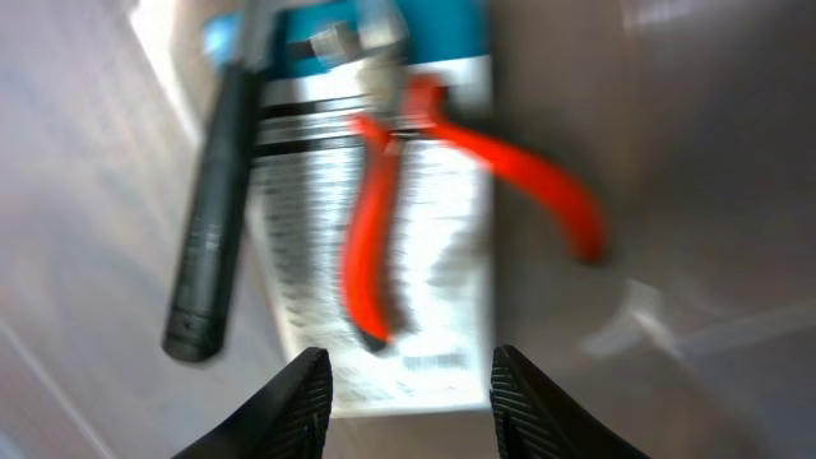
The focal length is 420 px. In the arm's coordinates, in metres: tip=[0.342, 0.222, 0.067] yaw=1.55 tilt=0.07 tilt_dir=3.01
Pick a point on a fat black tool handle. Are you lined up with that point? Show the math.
Fat black tool handle: at (202, 288)
Going straight down, the gripper lands at: (403, 244)
Gap right in the image ≈ -0.059 m
Gap up in the image ≈ 0.007 m (as if seen from straight overhead; perspective puts the point's pixel below the landing spot)
Image right, in the arm's axes = (cos(yaw), sin(yaw)) = (cos(1.55), sin(1.55)) = (0.021, 1.000)
Image up, in the arm's axes = (-sin(yaw), cos(yaw)) = (-1.000, 0.021)
Move = gap right × image right + gap up × image up = -0.059 × (0.021, 1.000) + 0.007 × (-1.000, 0.021) = (-0.008, -0.059) m
Target = tip + move = (0.342, 0.222) + (-0.008, -0.059) = (0.334, 0.163) m
Distance to move = √((-0.008)² + (-0.059)²) = 0.060 m
Lined up (within 0.02 m)? 0.060 ≥ 0.02, so no
